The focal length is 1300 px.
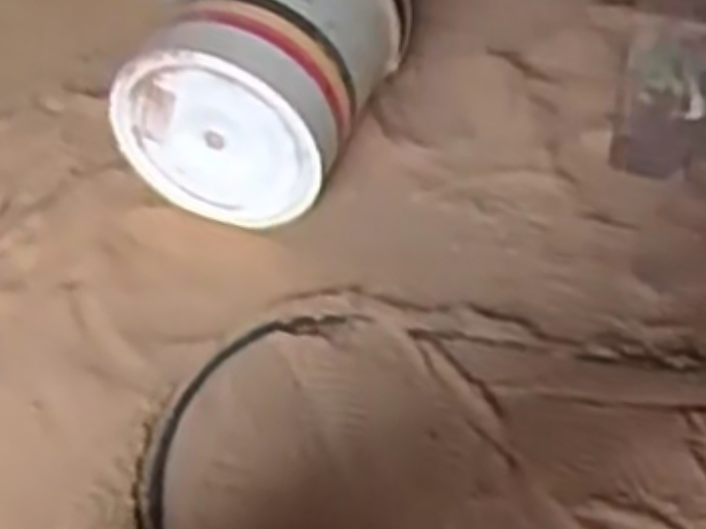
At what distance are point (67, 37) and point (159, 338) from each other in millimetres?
358

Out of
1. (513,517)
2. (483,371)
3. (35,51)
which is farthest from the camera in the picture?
(35,51)

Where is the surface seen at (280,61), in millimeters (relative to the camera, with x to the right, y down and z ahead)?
(-53, -148, 943)

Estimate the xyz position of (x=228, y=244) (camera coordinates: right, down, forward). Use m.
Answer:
(-0.100, -0.016, 1.039)

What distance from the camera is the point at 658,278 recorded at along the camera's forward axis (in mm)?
1023

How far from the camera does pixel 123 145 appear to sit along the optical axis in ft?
3.376

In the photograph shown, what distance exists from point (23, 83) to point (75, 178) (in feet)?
0.438

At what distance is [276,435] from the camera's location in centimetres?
90.1

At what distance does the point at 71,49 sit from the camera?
1165mm

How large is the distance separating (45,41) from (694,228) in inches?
23.41

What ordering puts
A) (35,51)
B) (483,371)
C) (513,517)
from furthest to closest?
1. (35,51)
2. (483,371)
3. (513,517)

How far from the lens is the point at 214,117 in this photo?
3.198 ft

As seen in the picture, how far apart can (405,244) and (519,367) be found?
14.3 cm

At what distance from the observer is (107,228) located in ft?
3.381

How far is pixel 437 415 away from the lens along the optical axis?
0.929 metres

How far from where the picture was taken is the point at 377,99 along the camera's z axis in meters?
1.158

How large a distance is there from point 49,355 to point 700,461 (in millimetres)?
466

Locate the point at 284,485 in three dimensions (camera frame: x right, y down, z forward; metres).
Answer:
(-0.046, 0.148, 0.874)

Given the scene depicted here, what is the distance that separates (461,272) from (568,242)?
0.320 feet

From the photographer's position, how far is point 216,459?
2.903 feet

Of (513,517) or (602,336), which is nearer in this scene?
(513,517)

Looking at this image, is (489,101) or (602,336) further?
(489,101)
